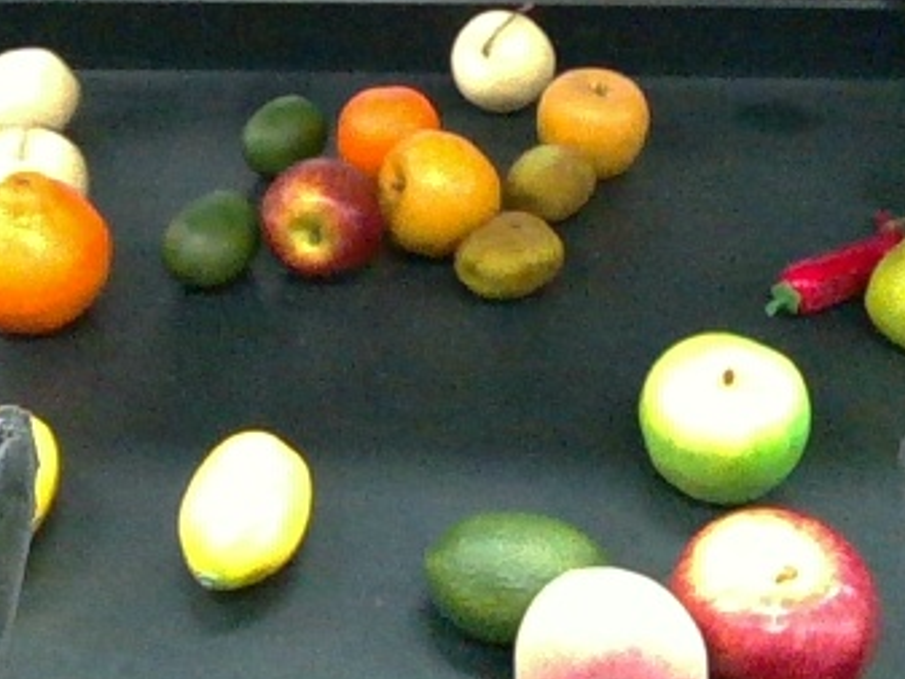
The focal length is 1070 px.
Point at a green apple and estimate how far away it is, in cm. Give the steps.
Position in the image: (723, 406)
Edges: (640, 418), (809, 418)
Span in the image = 809 − 640 = 169 px
True span ≈ 8.5 cm
Depth = focal length × true span ÷ span in the image = 1070 × 8.5 ÷ 169 = 53.8 cm
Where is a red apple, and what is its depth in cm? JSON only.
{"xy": [769, 581], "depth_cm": 45.0}
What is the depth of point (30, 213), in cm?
67.2
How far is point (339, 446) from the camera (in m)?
0.629
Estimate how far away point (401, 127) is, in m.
0.821
